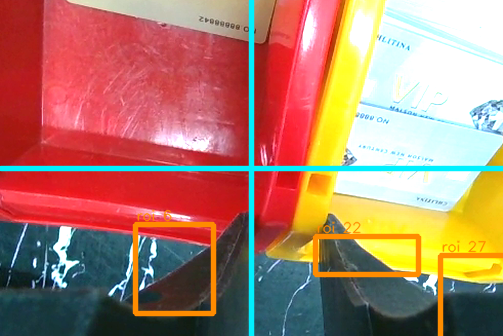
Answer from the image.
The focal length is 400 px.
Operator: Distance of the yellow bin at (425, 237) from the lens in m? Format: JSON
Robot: {"result_m": 0.201}
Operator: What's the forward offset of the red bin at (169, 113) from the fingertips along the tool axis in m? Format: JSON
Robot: {"result_m": 0.063}
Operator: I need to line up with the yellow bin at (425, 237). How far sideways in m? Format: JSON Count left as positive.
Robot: {"left_m": -0.069}
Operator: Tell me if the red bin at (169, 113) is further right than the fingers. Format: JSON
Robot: {"result": false}
